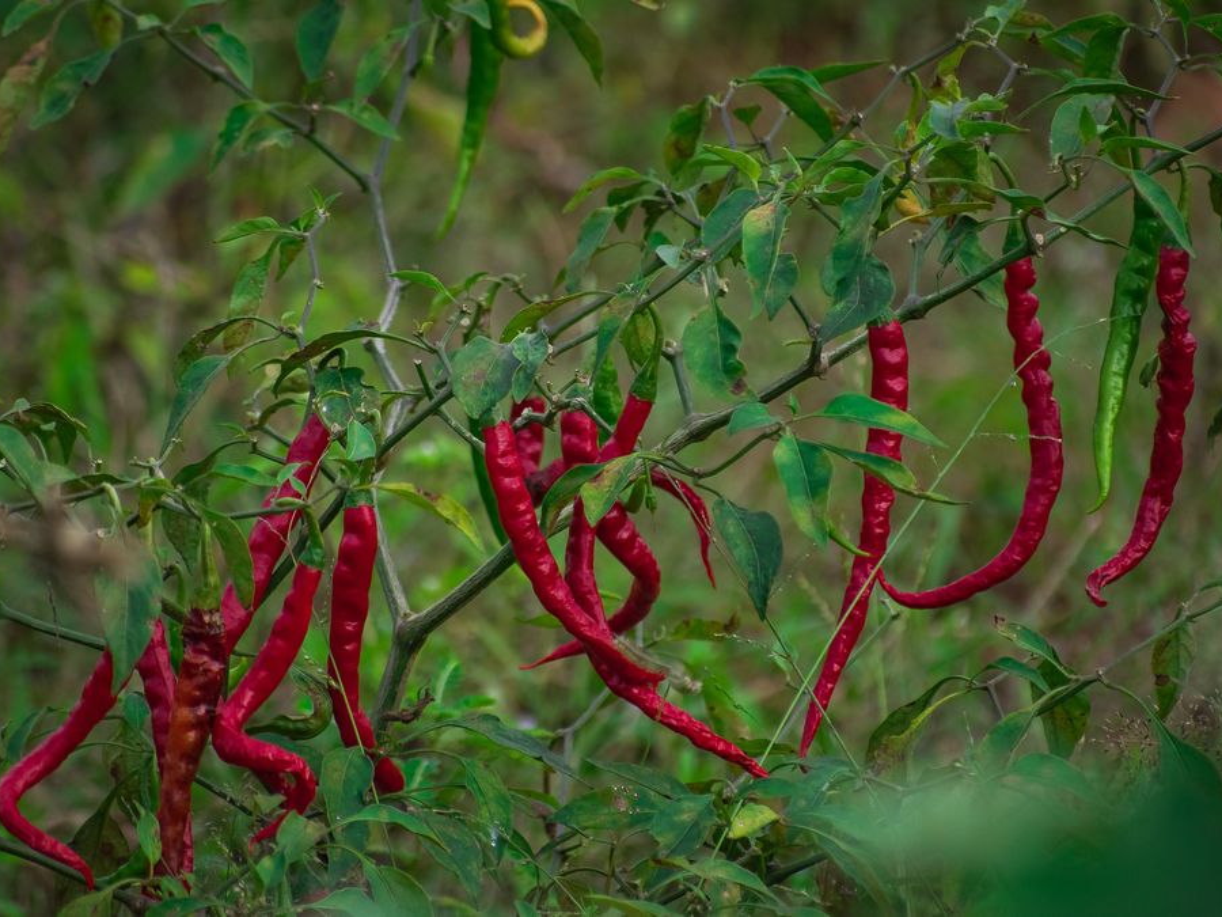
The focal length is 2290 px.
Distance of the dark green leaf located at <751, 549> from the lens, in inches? 28.4 inches
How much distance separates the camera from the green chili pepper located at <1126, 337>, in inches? 31.1 inches
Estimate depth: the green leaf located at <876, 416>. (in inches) 28.3 inches
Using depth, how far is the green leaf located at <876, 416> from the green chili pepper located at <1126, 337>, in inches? 4.8 inches
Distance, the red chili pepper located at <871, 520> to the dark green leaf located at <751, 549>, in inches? 3.5 inches
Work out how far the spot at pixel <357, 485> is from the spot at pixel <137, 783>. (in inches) 6.1 inches
